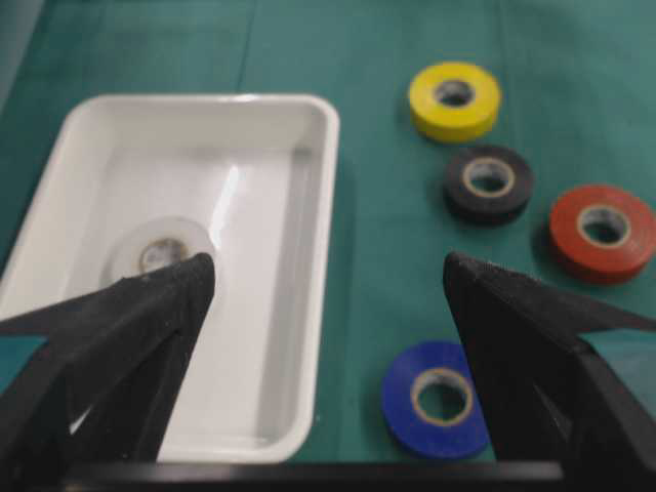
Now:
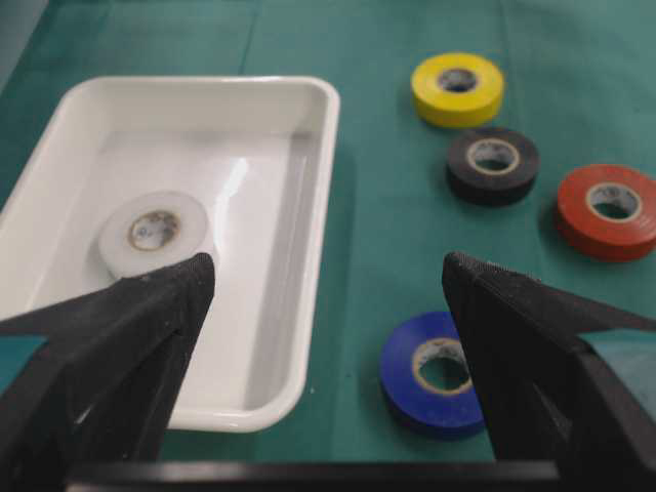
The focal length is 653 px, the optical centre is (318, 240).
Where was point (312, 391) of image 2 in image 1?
[318, 418]
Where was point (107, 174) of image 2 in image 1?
[113, 194]
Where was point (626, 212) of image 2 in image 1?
[616, 237]
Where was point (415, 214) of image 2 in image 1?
[413, 236]
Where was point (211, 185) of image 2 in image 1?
[215, 205]
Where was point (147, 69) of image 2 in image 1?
[146, 78]
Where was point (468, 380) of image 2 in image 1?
[464, 410]
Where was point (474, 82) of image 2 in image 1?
[470, 95]
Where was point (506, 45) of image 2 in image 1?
[503, 51]
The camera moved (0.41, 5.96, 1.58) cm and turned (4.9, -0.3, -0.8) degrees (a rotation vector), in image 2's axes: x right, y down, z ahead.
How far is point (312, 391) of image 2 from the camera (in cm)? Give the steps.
In image 1: (318, 418)
Lens distortion: small
Without the rotation = (318, 418) rotated by (-4.9, 0.3, 0.8) degrees = (319, 480)
Parallax in y = 480 - 391 = 89 px
Pixels from centre = 480 - 240 = 240 px
Depth = (focal length * move down - pixels from centre * move ahead) / parallax = (653 * 5.96 - 240 * 1.58) / 89 = (3891.88 - 379.2) / 89 = 3512.68 / 89 = 39.5 cm
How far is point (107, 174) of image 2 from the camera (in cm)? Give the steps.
In image 1: (113, 194)
Lens distortion: small
Without the rotation = (113, 194) rotated by (-4.9, 0.3, 0.8) degrees = (118, 247)
Parallax in y = 247 - 174 = 73 px
Pixels from centre = 247 - 240 = 7 px
Depth = (focal length * move down - pixels from centre * move ahead) / parallax = (653 * 5.96 - 7 * 1.58) / 73 = (3891.88 - 11.06) / 73 = 3880.82 / 73 = 53.2 cm
